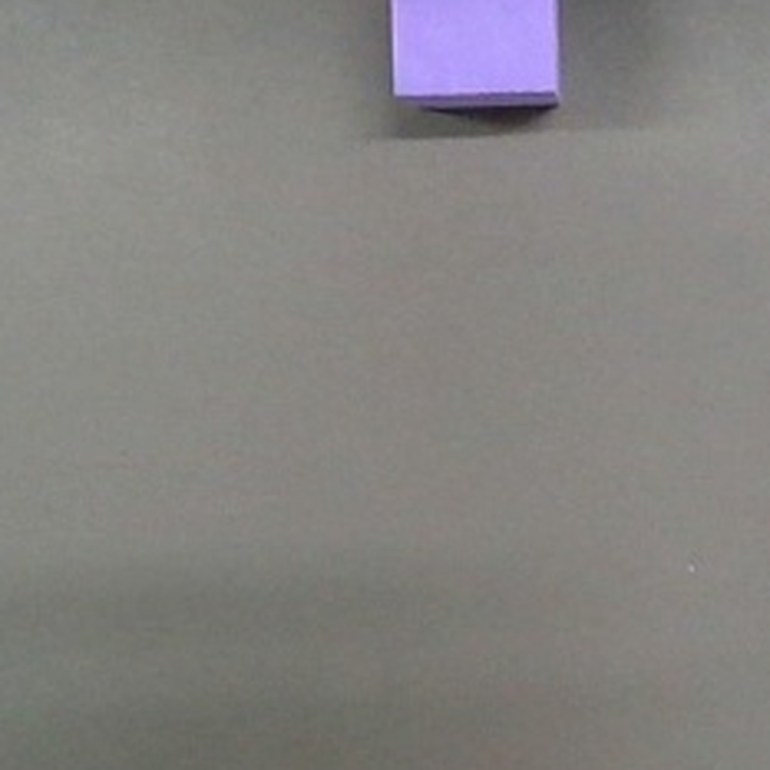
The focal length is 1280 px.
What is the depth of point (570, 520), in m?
0.56
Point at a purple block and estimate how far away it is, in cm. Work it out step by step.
Location: (477, 44)
Edge pixels: (395, 22), (557, 16)
Apparent size = √((557 − 395)² + (22 − 16)²) = 162 px
True size ≈ 6.0 cm
Distance from the camera = focal length × true size / apparent size = 1280 × 6.0 / 162 = 47.4 cm
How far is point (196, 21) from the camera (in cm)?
54.2
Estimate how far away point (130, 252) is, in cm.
55.6
